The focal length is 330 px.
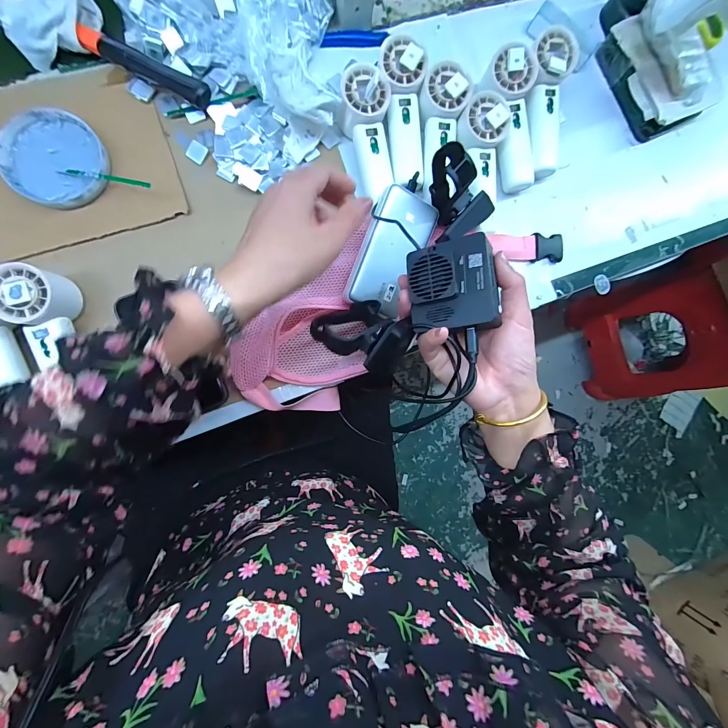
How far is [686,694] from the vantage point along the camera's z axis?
8.47 inches

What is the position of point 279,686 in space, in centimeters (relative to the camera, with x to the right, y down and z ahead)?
(-3.9, 15.0, 15.4)

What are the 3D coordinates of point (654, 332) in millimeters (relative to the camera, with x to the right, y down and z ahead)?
(1173, -127, 1335)

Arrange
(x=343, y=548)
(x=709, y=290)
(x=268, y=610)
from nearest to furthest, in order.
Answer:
1. (x=268, y=610)
2. (x=343, y=548)
3. (x=709, y=290)

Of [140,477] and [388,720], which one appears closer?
[388,720]

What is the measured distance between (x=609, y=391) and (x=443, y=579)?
4.117ft

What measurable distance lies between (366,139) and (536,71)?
22.3cm

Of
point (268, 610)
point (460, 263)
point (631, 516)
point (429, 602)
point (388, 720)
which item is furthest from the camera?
point (631, 516)

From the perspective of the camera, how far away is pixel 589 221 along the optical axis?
46.5 cm

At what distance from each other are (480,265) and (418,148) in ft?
0.753

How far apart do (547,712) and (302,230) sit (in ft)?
0.985

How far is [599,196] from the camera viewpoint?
468mm

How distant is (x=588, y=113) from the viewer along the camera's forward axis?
1.536 ft

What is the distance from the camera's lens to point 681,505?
126.0 centimetres

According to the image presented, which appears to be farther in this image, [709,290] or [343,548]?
[709,290]

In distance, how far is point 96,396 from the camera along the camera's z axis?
0.636 ft

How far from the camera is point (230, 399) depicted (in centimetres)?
38.6

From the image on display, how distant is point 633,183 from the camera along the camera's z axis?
479mm

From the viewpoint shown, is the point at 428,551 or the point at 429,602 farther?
the point at 428,551

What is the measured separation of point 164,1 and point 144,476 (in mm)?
538

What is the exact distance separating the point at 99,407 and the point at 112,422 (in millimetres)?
15

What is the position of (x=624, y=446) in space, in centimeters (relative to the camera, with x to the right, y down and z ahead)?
(99.3, 31.5, 126.0)

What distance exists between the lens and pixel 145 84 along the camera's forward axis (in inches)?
15.01
